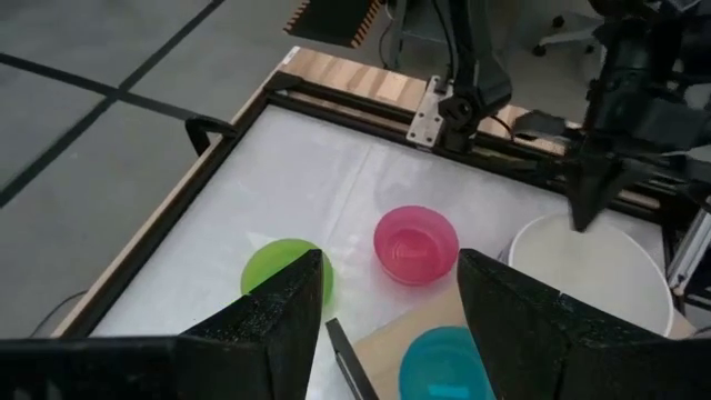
**width of the pink bowl at (416, 240)? I need it in cm.**
12.0

**Tell me the distance between the camera and the pink bowl at (416, 240). I need it in cm.**
54.1

